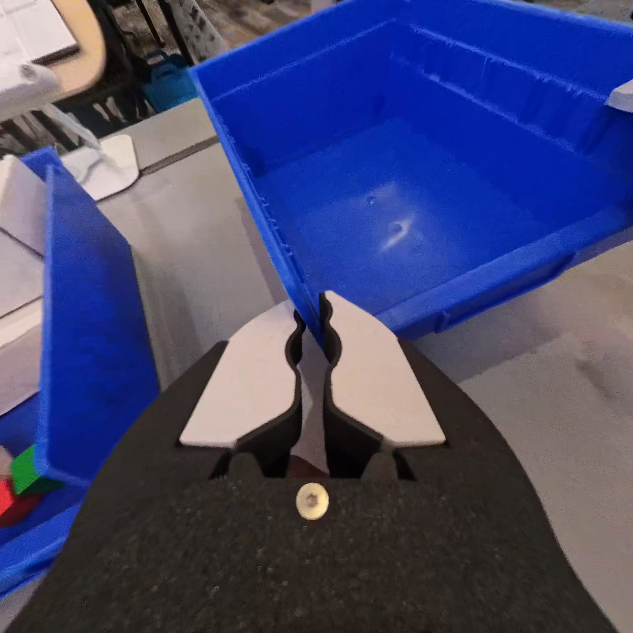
From the lens, the empty blue bin @ (x=411, y=212) is about 238 mm away.
Measured point to point, the red cube @ (x=5, y=497) and the green cube @ (x=24, y=471) are 19 mm apart.
When the surface at (x=442, y=305) and the red cube @ (x=5, y=497) are compared by camera distance, the farther is the red cube @ (x=5, y=497).
From the lens, the green cube @ (x=24, y=471) is about 174 mm away.
The depth at the surface at (x=552, y=111) is 171 mm.
A string stretched from the surface at (x=552, y=111) to the empty blue bin @ (x=411, y=212) would measure 103 mm.
